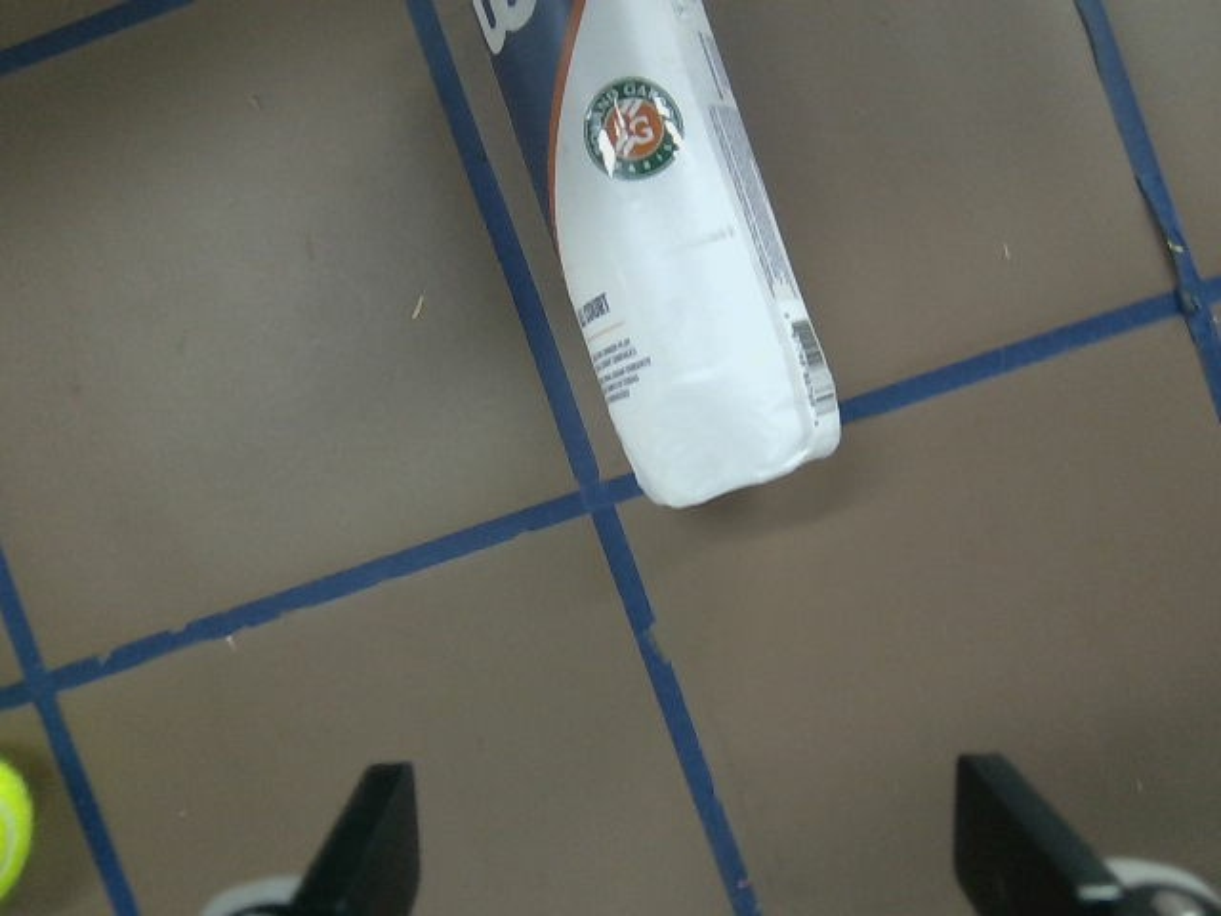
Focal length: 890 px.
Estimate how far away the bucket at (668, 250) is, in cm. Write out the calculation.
Real span ≈ 7.4 cm
Edges: (561, 261), (765, 191)
Apparent span = √((765 − 561)² + (261 − 191)²) = 216 px
Depth = focal length × real span / apparent span = 890 × 7.4 / 216 = 30.5 cm
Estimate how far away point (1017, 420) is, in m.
0.360
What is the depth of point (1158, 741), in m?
0.362
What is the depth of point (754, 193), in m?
0.297
